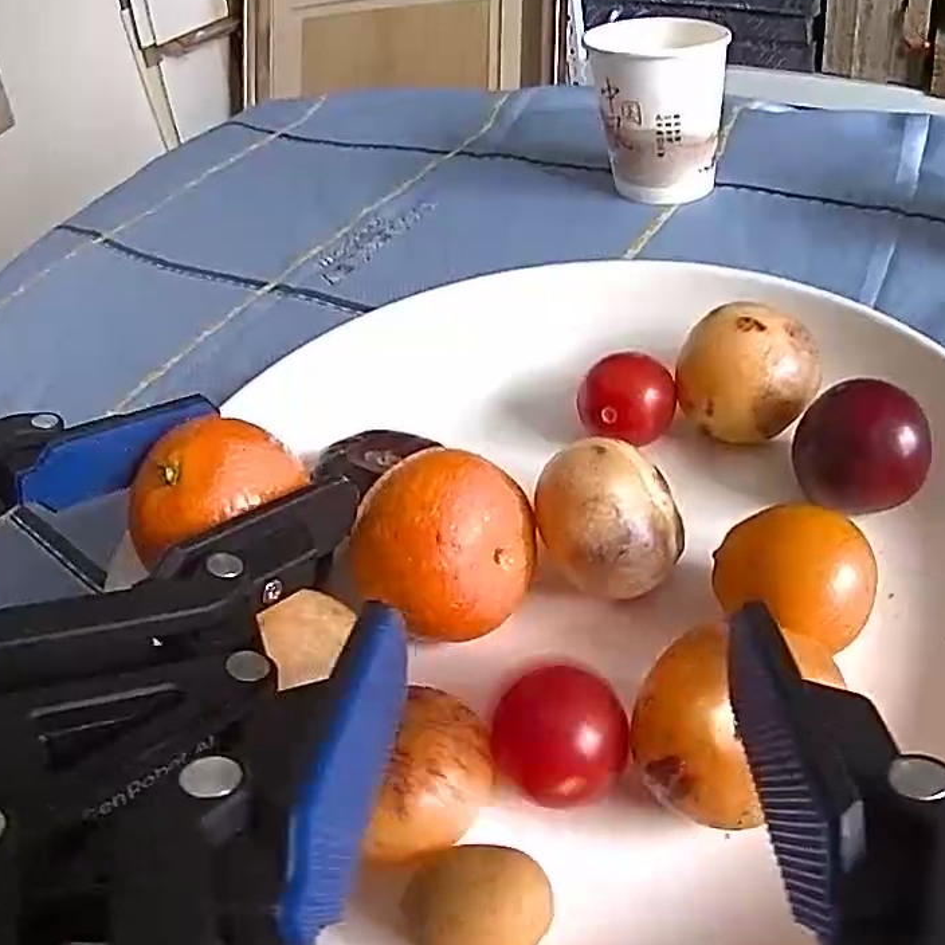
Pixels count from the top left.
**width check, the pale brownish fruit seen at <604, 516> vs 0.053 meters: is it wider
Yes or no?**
no

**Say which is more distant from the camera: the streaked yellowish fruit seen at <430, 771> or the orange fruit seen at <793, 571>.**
the orange fruit

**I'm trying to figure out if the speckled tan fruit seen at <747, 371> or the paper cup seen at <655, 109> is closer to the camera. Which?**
the speckled tan fruit

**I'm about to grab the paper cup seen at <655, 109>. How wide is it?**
6.2 centimeters

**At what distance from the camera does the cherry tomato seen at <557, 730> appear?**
15.9 centimeters

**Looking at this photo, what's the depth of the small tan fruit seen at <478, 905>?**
13.2 centimeters

